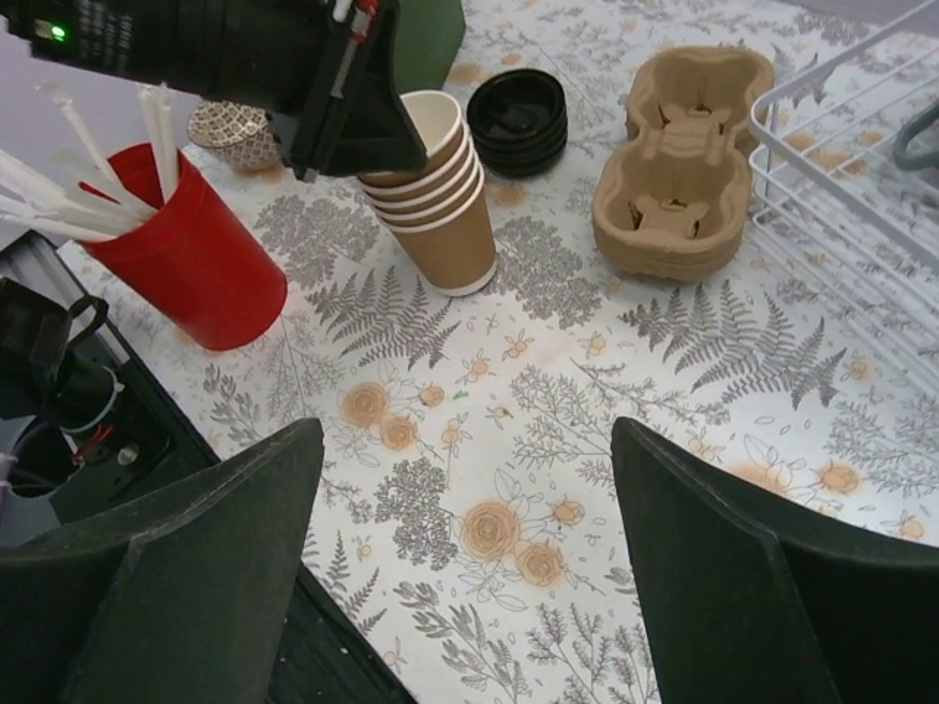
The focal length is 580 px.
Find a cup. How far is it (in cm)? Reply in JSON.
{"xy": [191, 260], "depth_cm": 44.1}
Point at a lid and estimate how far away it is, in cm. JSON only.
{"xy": [520, 103], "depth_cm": 54.2}
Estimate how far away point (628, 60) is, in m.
0.60
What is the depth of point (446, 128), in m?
0.42
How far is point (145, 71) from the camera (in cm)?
23.8
